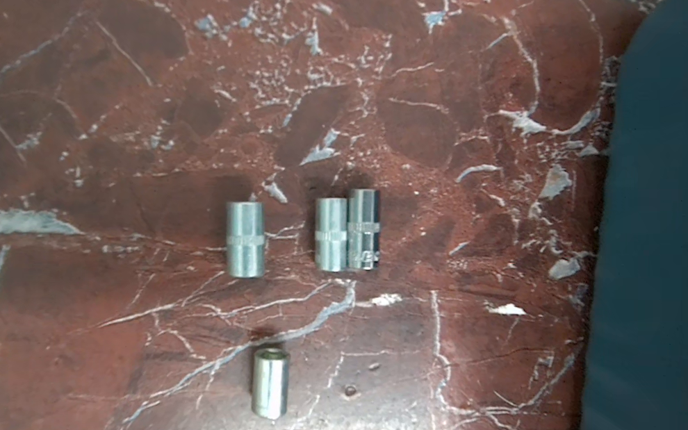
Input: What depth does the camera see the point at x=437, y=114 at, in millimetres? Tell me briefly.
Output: It's roughly 179 millimetres from the lens.
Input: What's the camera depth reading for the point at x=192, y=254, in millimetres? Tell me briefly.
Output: 156 millimetres or so.
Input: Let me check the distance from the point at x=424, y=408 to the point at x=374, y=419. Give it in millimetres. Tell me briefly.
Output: That's roughly 20 millimetres.
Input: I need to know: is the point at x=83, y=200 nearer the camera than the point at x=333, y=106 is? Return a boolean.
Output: true
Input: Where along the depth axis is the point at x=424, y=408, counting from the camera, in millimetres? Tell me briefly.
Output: 182 millimetres from the camera.
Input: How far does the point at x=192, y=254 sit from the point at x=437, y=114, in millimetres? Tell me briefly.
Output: My estimate is 101 millimetres.
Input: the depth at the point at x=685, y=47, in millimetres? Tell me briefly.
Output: It's about 159 millimetres away.
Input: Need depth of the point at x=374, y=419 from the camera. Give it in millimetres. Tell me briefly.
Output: Estimated at 177 millimetres.
